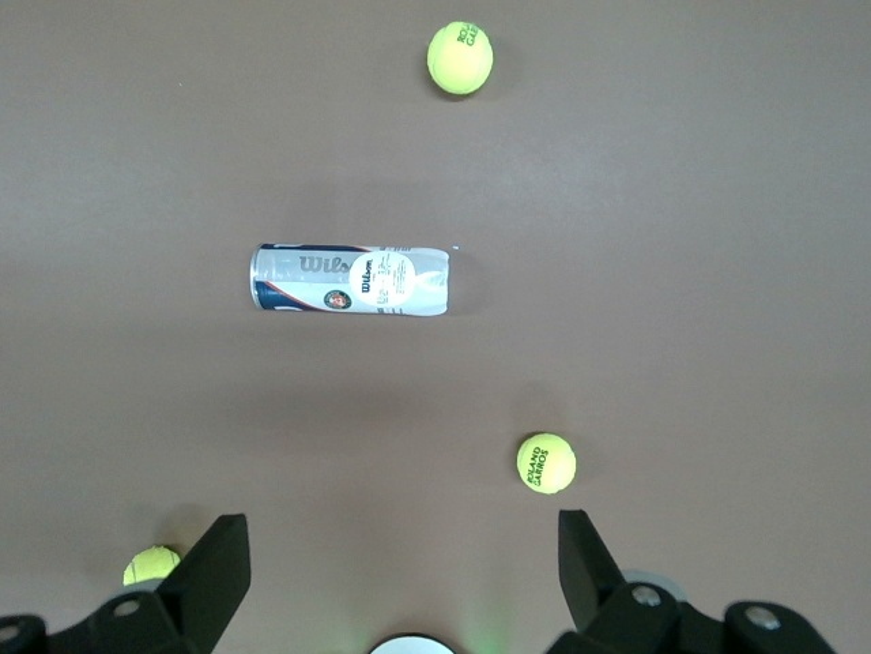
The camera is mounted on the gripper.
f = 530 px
side shift to align with the can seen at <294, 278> ... left: 13.9 cm
fingers to the can forward along the tool axis ... 40.8 cm
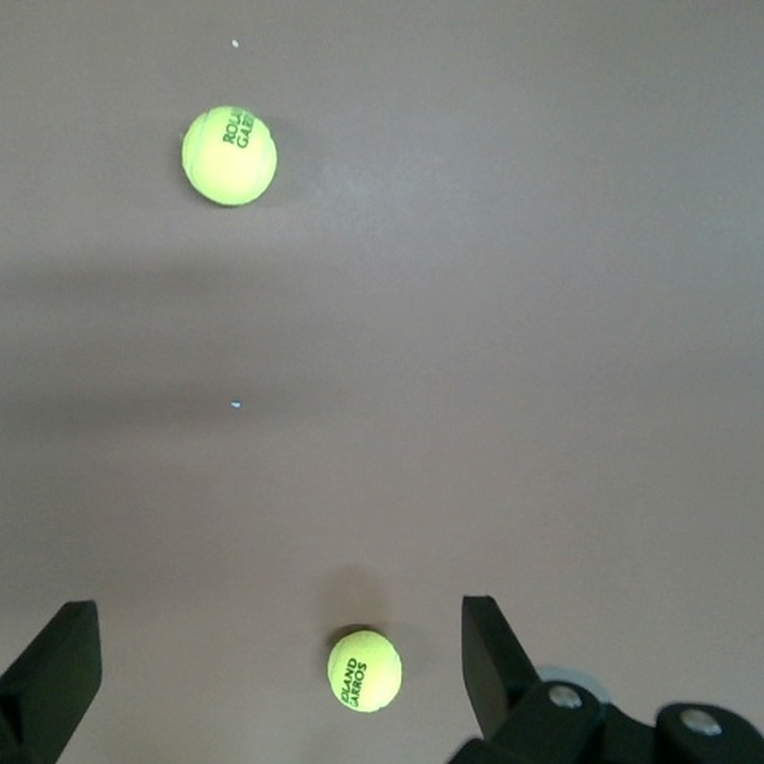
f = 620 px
side shift to align with the tennis ball seen at <228, 155> ... left: 5.2 cm
fingers to the tennis ball seen at <228, 155> forward along the tool axis ... 28.8 cm
